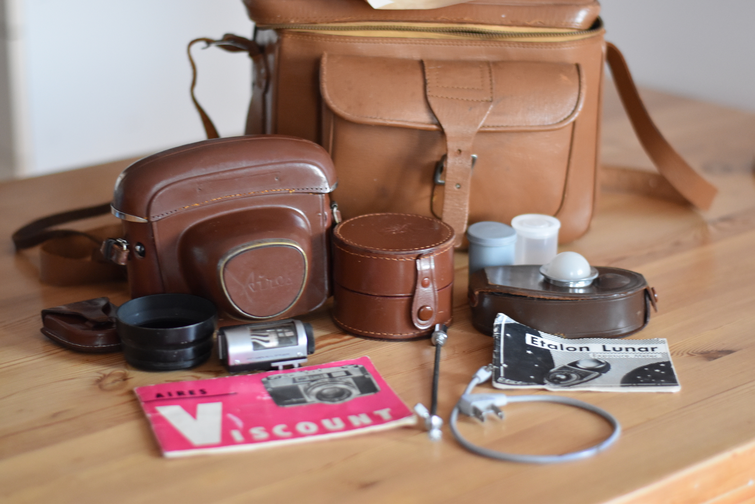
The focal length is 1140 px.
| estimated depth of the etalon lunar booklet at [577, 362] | 70 centimetres |
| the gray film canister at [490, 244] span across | 4 centimetres |
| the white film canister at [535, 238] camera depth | 80 centimetres |
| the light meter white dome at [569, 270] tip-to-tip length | 4 centimetres |
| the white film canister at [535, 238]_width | 4 centimetres |
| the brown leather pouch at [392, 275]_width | 8 centimetres |
